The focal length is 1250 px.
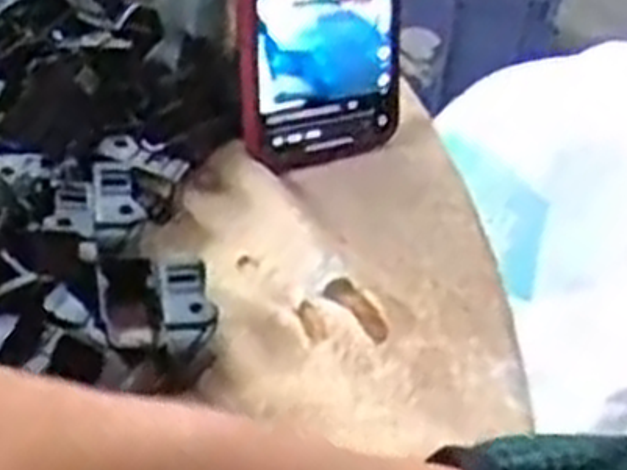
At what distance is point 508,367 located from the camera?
463 mm

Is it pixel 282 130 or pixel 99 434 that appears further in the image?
pixel 282 130

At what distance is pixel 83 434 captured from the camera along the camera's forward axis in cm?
25.0

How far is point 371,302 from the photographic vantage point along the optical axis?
18.48 inches

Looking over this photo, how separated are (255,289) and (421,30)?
158.8 cm

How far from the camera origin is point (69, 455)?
0.808 ft

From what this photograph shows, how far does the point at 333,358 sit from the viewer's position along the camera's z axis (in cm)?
44.6

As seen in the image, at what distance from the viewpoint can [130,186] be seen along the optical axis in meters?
0.476

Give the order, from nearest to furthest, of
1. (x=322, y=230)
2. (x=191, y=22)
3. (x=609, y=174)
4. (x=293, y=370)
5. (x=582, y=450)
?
(x=582, y=450) → (x=293, y=370) → (x=322, y=230) → (x=191, y=22) → (x=609, y=174)

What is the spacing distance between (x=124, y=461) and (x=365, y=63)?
32.7 centimetres

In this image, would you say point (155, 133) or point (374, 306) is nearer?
point (374, 306)

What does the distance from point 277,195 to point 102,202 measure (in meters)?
0.082

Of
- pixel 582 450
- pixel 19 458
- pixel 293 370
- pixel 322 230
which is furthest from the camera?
pixel 322 230

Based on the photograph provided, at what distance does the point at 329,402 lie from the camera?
1.418 ft

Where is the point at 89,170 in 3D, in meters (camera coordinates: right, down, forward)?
(-0.087, -0.025, 0.480)

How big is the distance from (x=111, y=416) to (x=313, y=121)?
1.003ft

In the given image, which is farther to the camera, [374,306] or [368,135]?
[368,135]

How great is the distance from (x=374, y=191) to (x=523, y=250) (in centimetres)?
57.7

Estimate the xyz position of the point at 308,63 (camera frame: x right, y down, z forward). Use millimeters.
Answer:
(-2, -74, 535)

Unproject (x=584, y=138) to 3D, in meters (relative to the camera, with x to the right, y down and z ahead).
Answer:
(0.217, -0.078, 1.009)

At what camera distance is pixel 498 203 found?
108.7 cm

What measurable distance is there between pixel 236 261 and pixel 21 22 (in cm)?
14.1

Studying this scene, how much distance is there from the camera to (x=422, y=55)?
6.701ft
